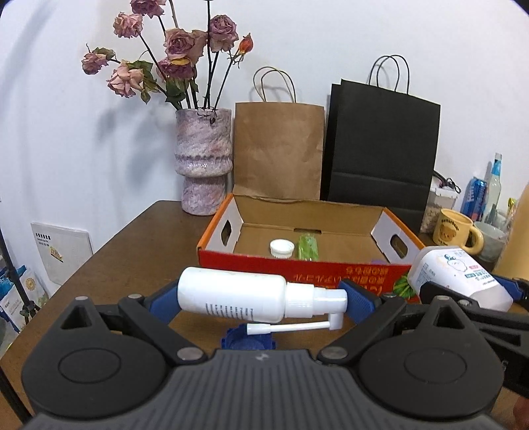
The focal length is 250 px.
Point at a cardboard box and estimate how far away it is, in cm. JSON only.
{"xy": [364, 245], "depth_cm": 47.3}
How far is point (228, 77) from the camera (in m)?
0.532
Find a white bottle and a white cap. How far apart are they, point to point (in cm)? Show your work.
White bottle: pixel (260, 297), depth ≈ 12.3 cm
White cap: pixel (281, 248), depth ≈ 41.1 cm
Offset in the image plane ≈ 3.3 cm
Depth offset = 41.1 - 12.3 = 28.8 cm
Distance = √(offset in the image plane² + depth offset²) = √(3.3² + 28.8²) = 29.0 cm
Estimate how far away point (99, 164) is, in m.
0.640
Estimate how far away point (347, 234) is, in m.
0.510
